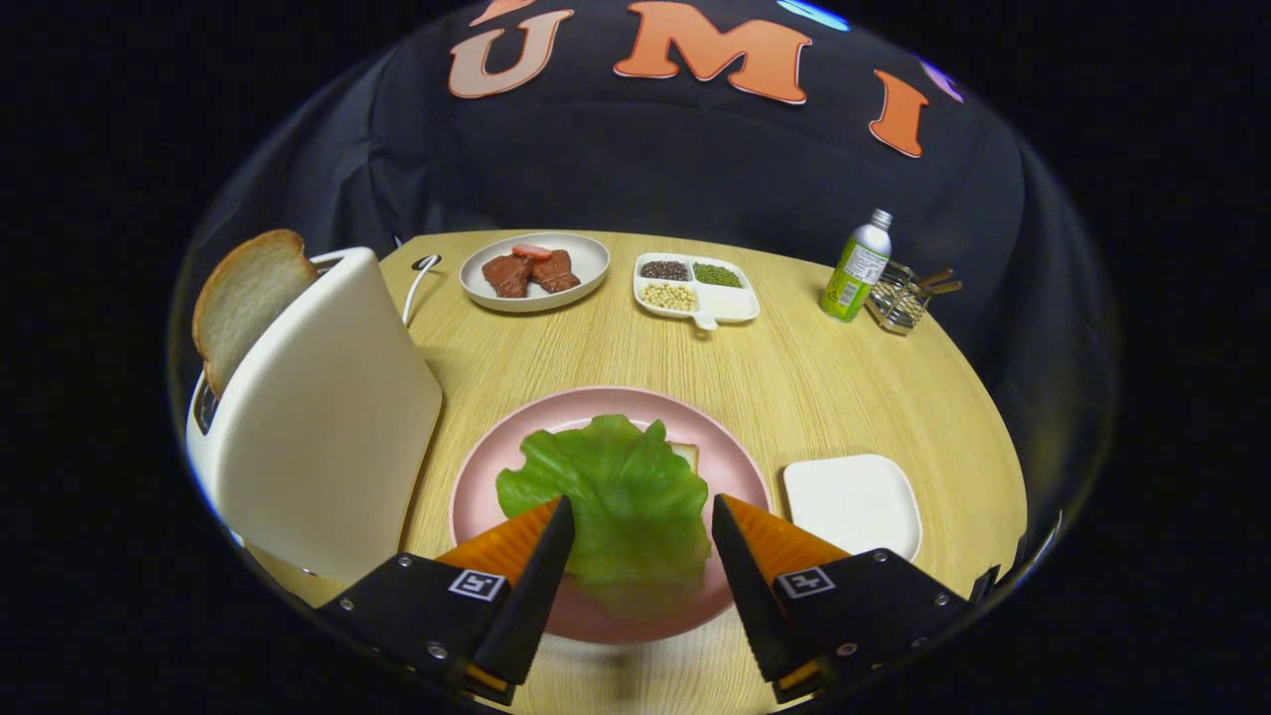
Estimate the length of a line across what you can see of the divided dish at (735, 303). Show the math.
Actual size ≈ 16.5 cm
Edge pixels: (632, 281), (758, 302)
Apparent size = √((758 − 632)² + (302 − 281)²) = 128 px
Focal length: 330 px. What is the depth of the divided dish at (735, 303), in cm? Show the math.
Distance from the camera = focal length × actual size / apparent size = 330 × 16.5 / 128 = 42.5 cm
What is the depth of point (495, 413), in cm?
24.8
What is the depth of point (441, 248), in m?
0.463
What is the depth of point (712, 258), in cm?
47.2
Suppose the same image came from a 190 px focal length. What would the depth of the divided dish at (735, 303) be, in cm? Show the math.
Distance from the camera = focal length × actual size / apparent size = 190 × 16.5 / 128 = 24.5 cm
